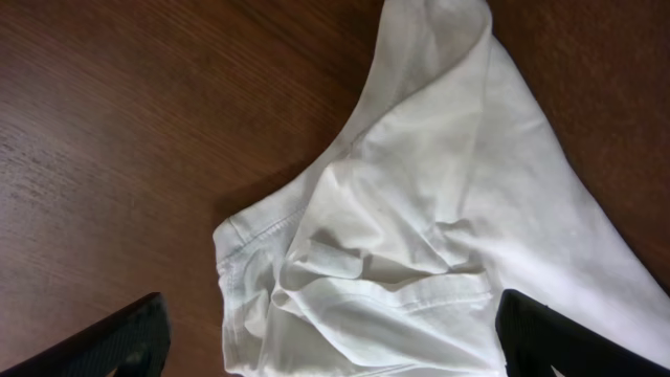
Prompt: So which is further, the spot at pixel column 92, row 257 or the spot at pixel column 107, row 73?
Response: The spot at pixel column 92, row 257.

Prompt: The spot at pixel column 169, row 44 — depth?
Response: Approx. 17.0 cm.

Prompt: Hey, which is nearer the camera, the spot at pixel column 375, row 62 or the spot at pixel column 539, row 342?
Response: The spot at pixel column 539, row 342.

Prompt: In this picture, how far from the camera is the spot at pixel column 276, row 40?
Response: Approx. 17.3 cm.

Prompt: What distance separates the spot at pixel column 107, row 73 from the spot at pixel column 375, row 62?
Response: Approx. 13.7 cm.

